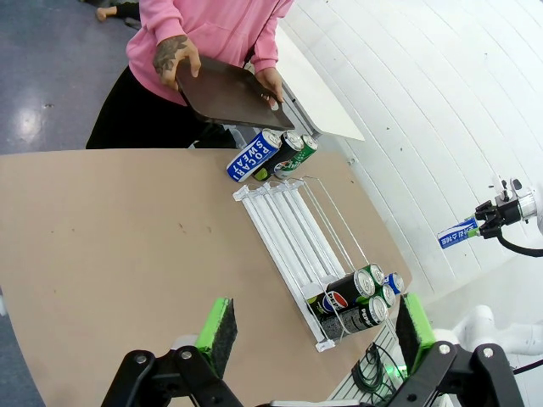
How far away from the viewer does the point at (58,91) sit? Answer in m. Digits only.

1.40

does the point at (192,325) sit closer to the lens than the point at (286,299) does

yes

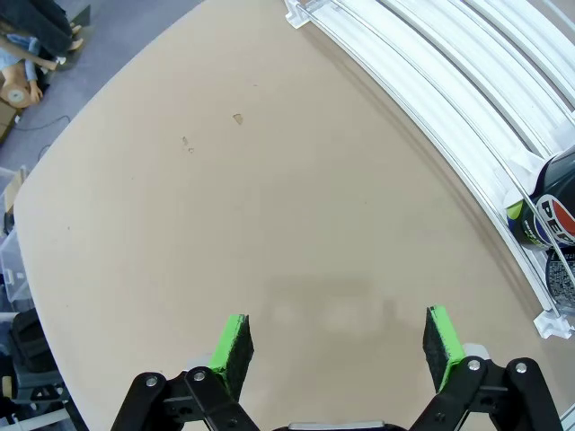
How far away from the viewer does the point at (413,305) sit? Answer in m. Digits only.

0.23

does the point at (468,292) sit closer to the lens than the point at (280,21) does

yes

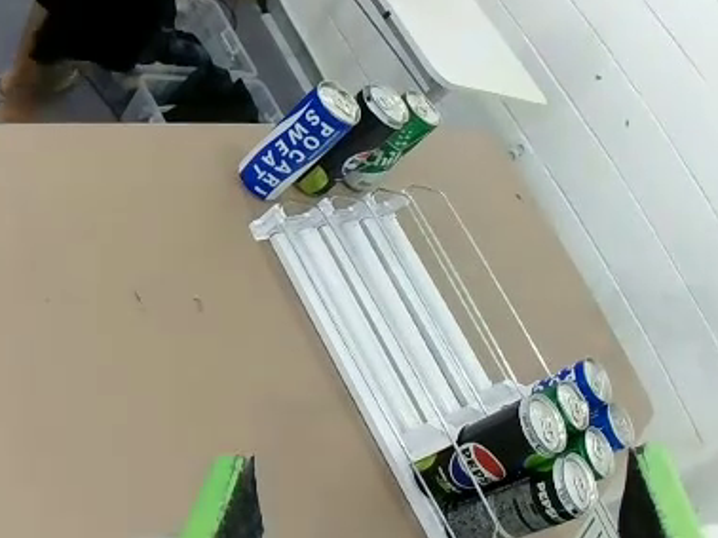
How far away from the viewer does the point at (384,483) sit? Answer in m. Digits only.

0.60

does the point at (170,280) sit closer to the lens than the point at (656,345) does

yes

